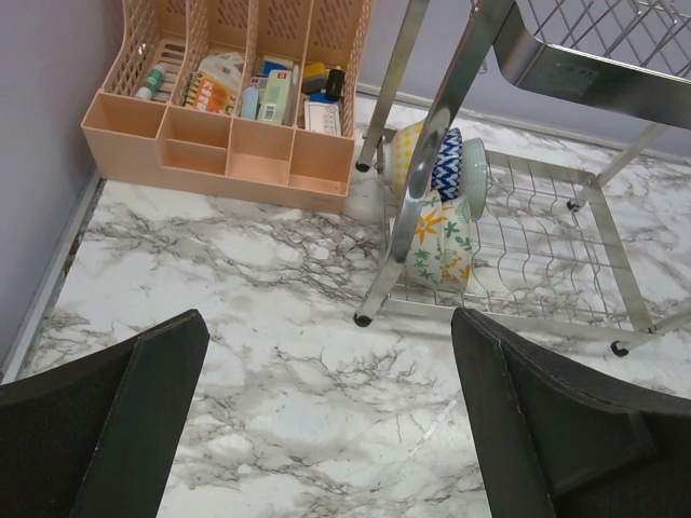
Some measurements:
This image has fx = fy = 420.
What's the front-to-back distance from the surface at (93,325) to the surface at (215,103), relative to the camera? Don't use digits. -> sixteen centimetres
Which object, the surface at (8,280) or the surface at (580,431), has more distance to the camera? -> the surface at (8,280)
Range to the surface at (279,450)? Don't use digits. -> forty-four centimetres
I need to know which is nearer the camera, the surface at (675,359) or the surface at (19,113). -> the surface at (19,113)
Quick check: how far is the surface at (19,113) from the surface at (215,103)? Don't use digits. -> twenty-six centimetres
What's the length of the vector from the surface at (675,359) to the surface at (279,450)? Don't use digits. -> fifty-nine centimetres
